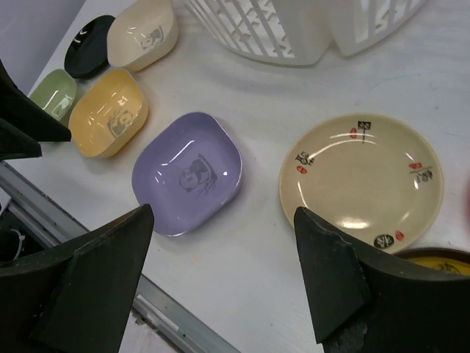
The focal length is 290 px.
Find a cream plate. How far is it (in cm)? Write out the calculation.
Location: (361, 169)
Edge pixels: (288, 155), (441, 200)
Apparent size = sqrt((441 - 288)^2 + (200 - 155)^2) = 159 px
Actual size: about 15.0 cm
Distance from the camera = focal length * actual size / apparent size = 290 * 15.0 / 159 = 27.4 cm
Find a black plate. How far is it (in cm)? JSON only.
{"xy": [87, 53], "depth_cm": 59.1}
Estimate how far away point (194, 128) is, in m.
0.395
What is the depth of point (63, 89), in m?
0.588
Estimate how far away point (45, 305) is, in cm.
6.5
